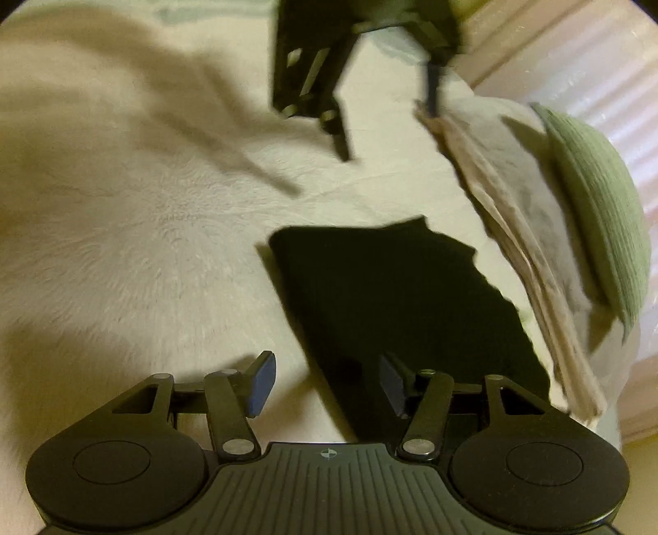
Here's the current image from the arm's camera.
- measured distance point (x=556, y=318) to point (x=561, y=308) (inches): 0.9
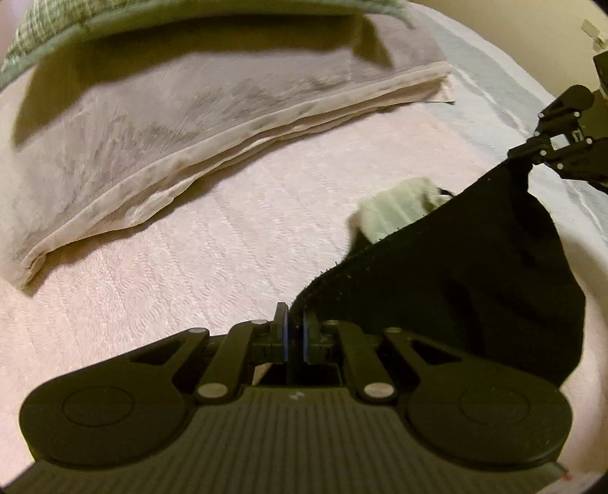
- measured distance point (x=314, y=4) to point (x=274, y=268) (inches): 11.1
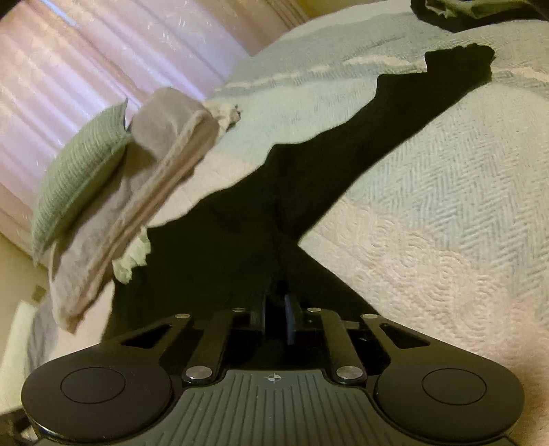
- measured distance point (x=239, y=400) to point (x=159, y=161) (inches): 21.6
